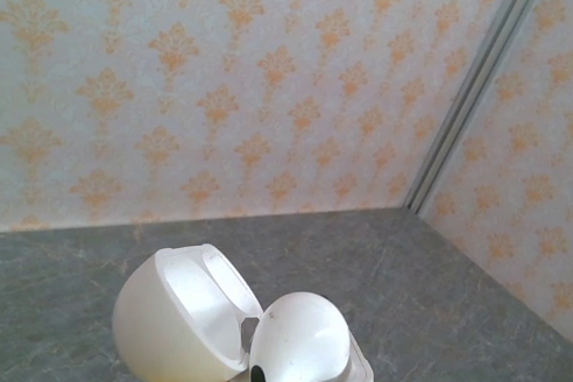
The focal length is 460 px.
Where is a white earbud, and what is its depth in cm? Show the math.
Position in the image: (301, 346)
Edges: (252, 344), (349, 344)
Size in the image = 349 - 252 = 97 px
Physical size ≈ 1.4 cm
Distance from the camera = focal length × physical size / size in the image = 460 × 1.4 / 97 = 6.6 cm
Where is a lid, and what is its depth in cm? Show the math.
Position in the image: (184, 303)
Edges: (141, 267), (230, 378)
Size in the image = √((230 - 141)² + (378 - 267)²) = 142 px
Physical size ≈ 1.9 cm
Distance from the camera = focal length × physical size / size in the image = 460 × 1.9 / 142 = 6.2 cm
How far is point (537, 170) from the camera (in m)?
0.780
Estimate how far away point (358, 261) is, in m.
0.703
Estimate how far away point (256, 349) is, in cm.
6.5
